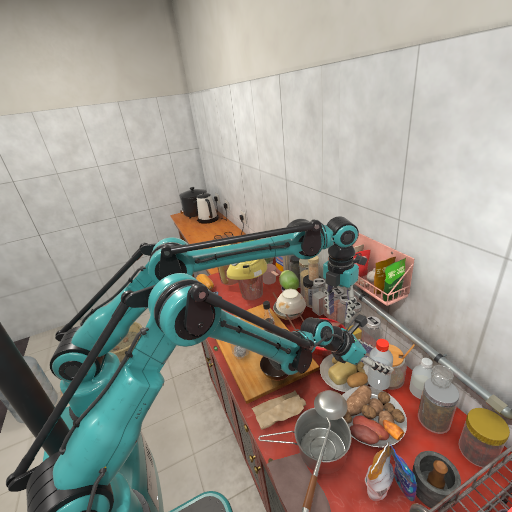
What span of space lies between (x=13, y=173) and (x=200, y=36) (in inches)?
67.23

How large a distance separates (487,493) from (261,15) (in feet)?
5.813

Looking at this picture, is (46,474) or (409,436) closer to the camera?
(46,474)

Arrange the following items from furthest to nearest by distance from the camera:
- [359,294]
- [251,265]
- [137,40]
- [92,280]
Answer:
1. [92,280]
2. [137,40]
3. [251,265]
4. [359,294]

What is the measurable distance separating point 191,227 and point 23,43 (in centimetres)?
165.3

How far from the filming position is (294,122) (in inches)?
50.97

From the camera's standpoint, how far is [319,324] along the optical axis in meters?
0.752

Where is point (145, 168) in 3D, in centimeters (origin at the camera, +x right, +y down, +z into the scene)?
(-97.0, -76.8, 268.9)

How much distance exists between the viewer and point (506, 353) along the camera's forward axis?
0.755 meters

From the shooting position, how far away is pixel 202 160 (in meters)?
2.823

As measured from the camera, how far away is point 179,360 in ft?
7.728

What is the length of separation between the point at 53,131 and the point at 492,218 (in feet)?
9.076

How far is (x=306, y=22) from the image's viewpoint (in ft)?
3.483

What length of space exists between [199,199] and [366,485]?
213.9 centimetres

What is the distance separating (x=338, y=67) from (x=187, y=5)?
1.666 meters

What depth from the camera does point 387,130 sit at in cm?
88.1

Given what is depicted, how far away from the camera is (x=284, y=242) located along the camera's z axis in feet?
2.373

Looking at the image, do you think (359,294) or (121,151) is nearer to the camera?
(359,294)

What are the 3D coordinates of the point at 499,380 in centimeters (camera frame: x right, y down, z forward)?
(63.0, 32.2, 79.3)

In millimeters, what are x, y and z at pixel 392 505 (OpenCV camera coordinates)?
(332, 607, 744)

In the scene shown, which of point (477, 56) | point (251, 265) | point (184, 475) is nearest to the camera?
point (477, 56)

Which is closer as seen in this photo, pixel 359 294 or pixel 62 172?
pixel 359 294

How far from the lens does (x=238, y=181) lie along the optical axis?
2120 mm
